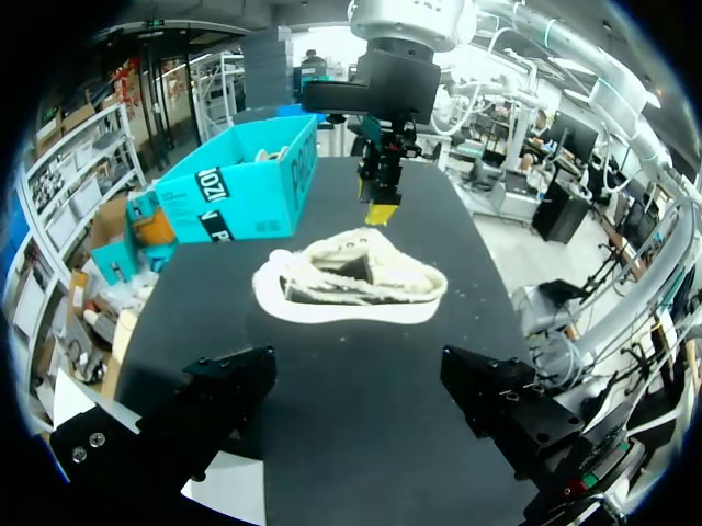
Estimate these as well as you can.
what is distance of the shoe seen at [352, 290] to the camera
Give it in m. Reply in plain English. I'd say 0.255 m.
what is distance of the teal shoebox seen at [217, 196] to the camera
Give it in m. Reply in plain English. I'd say 0.339 m.
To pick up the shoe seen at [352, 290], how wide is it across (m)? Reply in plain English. Maybe 0.112 m.
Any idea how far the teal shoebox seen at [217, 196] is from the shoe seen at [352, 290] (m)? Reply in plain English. That's roughly 0.296 m.
